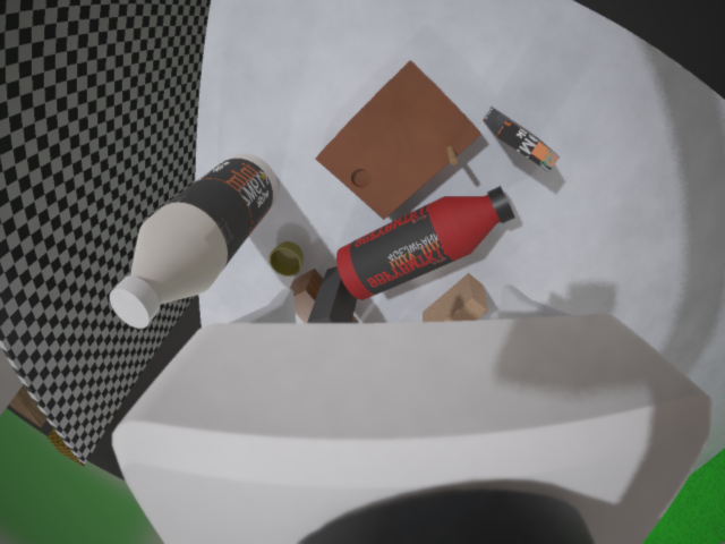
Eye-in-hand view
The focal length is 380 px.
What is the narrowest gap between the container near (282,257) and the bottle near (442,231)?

45 millimeters

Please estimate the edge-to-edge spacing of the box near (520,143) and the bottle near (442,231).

36 millimeters

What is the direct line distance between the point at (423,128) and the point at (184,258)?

199 millimeters

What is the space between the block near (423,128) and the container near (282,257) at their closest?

90 millimeters

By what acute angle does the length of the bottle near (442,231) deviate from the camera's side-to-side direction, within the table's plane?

33 degrees

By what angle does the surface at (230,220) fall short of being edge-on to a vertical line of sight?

0 degrees

